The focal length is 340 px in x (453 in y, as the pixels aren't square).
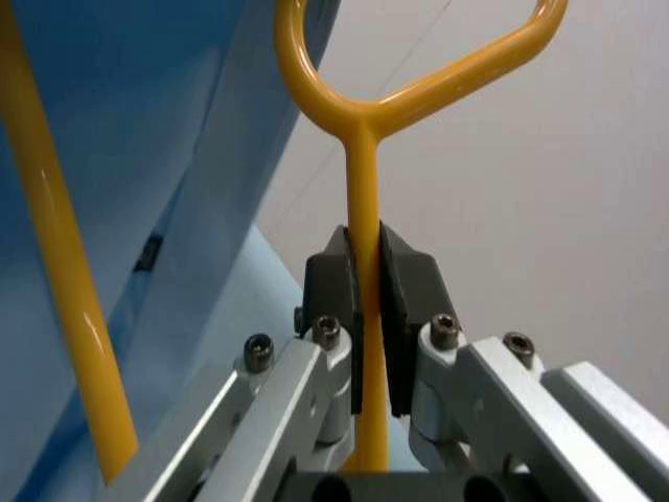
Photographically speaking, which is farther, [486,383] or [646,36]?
[646,36]

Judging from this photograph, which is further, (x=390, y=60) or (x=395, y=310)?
(x=390, y=60)

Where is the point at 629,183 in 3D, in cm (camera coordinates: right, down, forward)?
(50.9, -8.9, 58.2)

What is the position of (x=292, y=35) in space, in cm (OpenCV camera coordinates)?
(-1.4, -5.8, 12.1)

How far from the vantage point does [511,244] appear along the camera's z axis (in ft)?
1.95

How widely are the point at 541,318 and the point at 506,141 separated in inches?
9.37

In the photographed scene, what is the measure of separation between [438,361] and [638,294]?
0.69 meters

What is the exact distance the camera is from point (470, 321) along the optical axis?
598mm

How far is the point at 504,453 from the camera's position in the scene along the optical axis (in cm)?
6.6

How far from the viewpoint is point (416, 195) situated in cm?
62.0

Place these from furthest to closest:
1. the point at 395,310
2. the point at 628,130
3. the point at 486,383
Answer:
the point at 628,130 > the point at 395,310 > the point at 486,383

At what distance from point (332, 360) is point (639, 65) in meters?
0.78

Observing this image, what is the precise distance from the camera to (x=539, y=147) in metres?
0.60

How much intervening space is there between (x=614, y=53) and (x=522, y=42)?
2.183ft

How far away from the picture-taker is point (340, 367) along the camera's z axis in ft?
0.28

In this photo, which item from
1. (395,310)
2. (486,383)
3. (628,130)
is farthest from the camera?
(628,130)

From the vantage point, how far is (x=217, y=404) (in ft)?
0.23

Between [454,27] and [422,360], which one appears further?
[454,27]

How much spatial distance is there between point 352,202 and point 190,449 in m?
0.08

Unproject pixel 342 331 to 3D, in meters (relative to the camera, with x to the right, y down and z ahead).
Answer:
(0.003, 0.015, 0.090)

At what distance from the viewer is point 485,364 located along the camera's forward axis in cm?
7.0

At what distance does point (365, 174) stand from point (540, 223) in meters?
0.59

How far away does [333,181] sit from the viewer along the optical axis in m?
0.68
